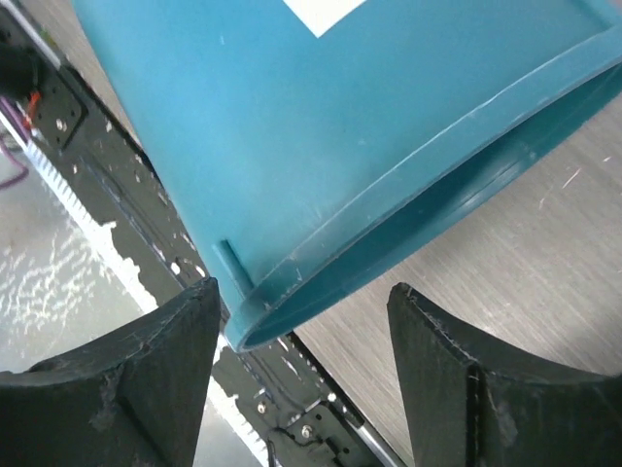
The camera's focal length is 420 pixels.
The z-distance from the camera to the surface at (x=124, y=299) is forty-nine centimetres.
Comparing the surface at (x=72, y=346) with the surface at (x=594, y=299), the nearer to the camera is the surface at (x=594, y=299).
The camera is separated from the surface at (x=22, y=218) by fifty-five centimetres.
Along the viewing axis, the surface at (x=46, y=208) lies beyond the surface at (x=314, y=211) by thirty-nine centimetres.
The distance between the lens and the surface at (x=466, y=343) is nine centimetres.
